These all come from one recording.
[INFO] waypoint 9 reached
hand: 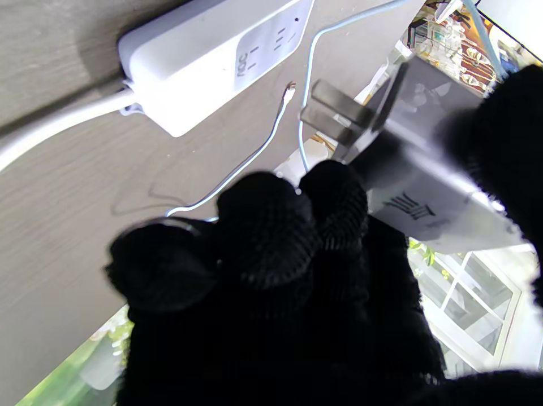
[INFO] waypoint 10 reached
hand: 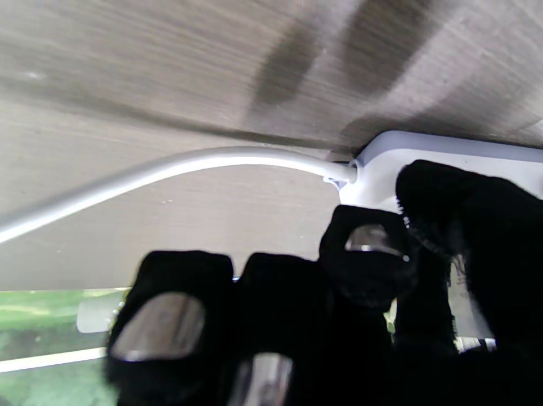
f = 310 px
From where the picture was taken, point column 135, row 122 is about 10.5 cm away.
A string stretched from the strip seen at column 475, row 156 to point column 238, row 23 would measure 10.5 cm.
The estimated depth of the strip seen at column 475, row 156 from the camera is 11.9 cm.
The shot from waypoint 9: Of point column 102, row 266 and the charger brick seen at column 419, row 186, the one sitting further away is point column 102, row 266.
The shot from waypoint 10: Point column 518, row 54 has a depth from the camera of 8.4 cm.
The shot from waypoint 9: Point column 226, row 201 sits 7.0 cm from the camera.
